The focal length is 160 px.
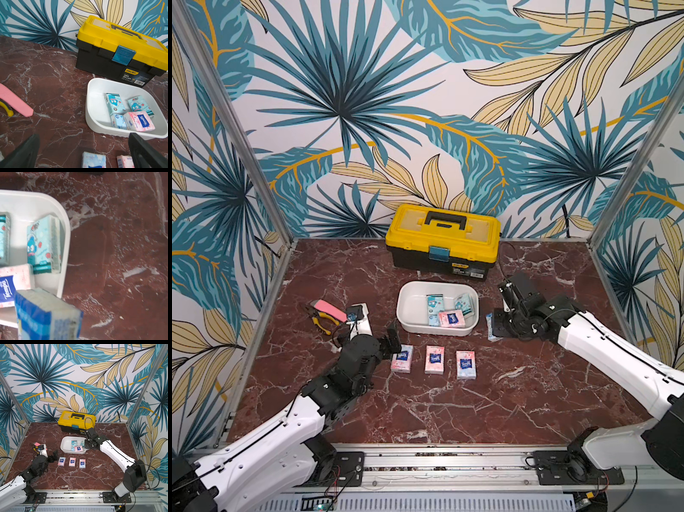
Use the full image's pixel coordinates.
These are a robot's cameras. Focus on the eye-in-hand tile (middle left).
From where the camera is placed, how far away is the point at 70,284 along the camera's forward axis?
0.841 feet

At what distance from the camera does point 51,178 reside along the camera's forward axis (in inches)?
10.97

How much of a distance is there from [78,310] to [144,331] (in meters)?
0.212

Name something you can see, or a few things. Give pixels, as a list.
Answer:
- light blue tissue packet (49,335)

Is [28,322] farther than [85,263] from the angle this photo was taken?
No

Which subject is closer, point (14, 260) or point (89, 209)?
point (14, 260)

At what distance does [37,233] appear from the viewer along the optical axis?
0.723 ft

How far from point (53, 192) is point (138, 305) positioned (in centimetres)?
21.5

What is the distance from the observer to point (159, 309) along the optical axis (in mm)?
258

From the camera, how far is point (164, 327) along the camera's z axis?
255 millimetres

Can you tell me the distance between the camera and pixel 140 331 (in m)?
0.253

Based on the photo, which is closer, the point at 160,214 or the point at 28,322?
the point at 28,322

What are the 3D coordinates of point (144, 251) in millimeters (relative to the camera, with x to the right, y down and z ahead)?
(86, -5, 269)

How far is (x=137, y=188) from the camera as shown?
0.282m

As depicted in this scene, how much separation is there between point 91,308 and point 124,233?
120 millimetres

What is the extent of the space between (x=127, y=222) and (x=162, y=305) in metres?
0.126

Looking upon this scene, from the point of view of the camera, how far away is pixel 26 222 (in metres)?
0.261

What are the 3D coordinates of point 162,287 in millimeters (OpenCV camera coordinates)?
(110, 45, 263)
